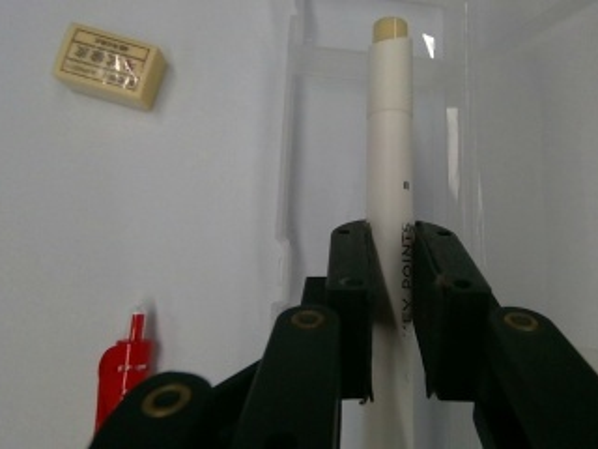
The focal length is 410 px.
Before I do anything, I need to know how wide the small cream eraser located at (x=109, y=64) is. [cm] 2.4 cm
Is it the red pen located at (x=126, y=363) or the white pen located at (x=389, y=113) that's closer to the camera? The white pen
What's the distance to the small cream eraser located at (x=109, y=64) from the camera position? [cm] 15.0 cm
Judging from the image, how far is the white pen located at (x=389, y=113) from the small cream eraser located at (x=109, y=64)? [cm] 11.9 cm
